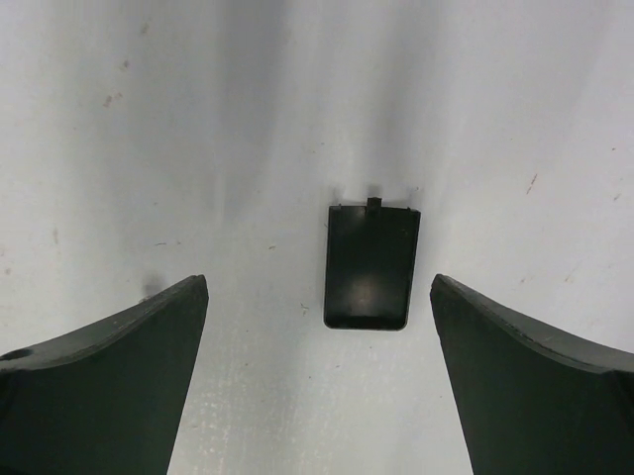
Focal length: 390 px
Does a 62 mm opening suffice to grasp the black cover plate seen at x=371, y=265 across its width? (Y/N)
Answer: Y
The black cover plate seen at x=371, y=265 — depth?
Answer: The black cover plate seen at x=371, y=265 sits about 173 mm away.
Camera-to-table seen at x=149, y=119 range?
Answer: The depth is 154 mm.
How far apart, point to point, are the table seen at x=149, y=119 and the black cover plate seen at x=371, y=265?
Answer: roughly 111 mm
